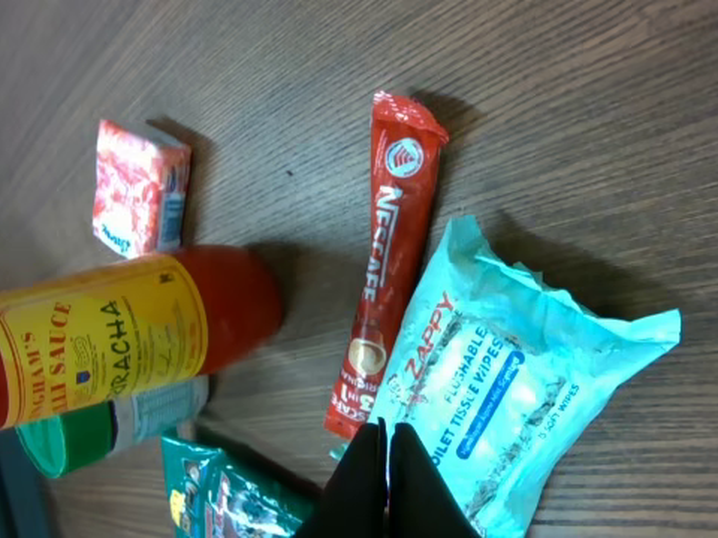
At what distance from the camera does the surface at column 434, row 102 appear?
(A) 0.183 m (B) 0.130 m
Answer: A
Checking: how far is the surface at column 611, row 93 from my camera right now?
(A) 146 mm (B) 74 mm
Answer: A
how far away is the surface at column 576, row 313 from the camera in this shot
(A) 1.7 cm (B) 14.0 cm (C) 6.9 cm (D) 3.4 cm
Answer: B
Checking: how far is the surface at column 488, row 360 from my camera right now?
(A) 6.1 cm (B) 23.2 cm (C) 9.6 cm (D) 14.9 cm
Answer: D
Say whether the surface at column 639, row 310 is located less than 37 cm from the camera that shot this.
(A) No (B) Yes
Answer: B
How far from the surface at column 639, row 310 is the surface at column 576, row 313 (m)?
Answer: 0.028 m
